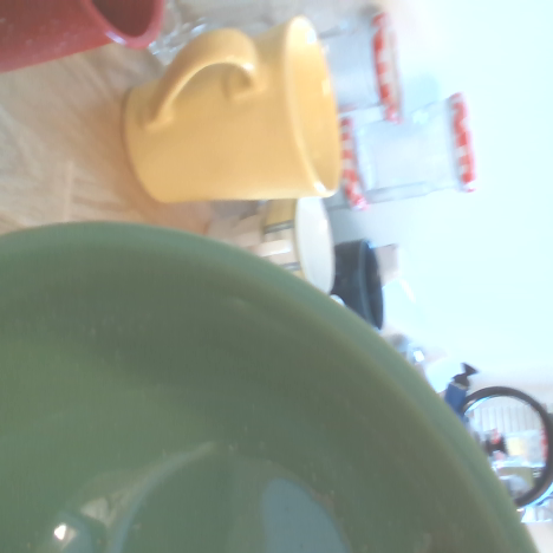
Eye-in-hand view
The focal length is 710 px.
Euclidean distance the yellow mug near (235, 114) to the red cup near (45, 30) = 4.9 inches
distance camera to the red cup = 11.2 inches
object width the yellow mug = 5.2 inches
